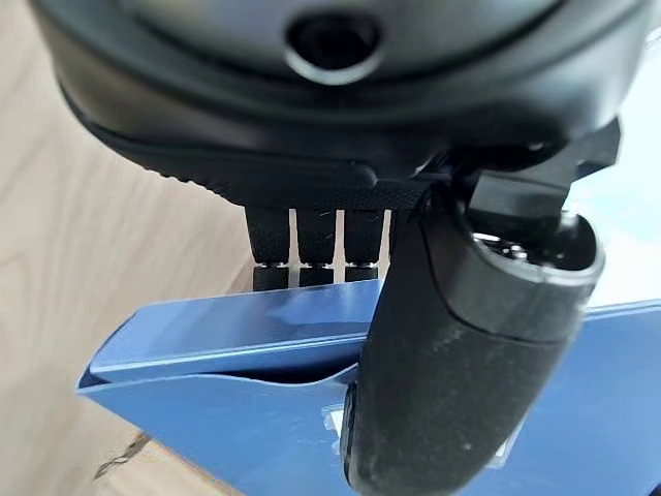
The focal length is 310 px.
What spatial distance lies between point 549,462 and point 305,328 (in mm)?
165

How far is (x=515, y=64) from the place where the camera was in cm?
4.6

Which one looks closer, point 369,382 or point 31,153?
point 369,382

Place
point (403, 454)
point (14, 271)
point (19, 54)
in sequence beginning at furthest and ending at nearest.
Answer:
point (14, 271), point (19, 54), point (403, 454)

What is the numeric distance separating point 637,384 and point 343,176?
0.161 meters

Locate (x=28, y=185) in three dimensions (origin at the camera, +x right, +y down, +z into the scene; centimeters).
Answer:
(-17.3, -4.0, 16.9)

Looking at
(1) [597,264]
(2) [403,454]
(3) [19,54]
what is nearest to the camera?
(1) [597,264]

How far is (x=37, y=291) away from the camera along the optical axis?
0.701 feet

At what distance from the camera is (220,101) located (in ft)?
0.170

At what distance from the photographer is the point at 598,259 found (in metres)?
0.058

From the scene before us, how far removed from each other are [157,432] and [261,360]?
0.069 meters

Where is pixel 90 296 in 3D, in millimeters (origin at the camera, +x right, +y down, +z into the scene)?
(-204, 29, 251)

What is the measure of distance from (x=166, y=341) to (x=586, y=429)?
196 mm

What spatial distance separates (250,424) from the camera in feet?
0.432

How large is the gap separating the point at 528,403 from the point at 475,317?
0.027 meters

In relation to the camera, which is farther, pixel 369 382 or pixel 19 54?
pixel 19 54

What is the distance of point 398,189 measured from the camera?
7.3 centimetres

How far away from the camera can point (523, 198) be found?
5.7cm

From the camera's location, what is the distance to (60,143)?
16.8 cm

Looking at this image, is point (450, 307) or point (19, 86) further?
point (19, 86)

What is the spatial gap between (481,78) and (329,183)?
0.114ft

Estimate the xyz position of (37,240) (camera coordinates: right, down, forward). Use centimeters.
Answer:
(-18.9, -1.2, 19.1)

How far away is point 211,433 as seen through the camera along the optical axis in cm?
13.8
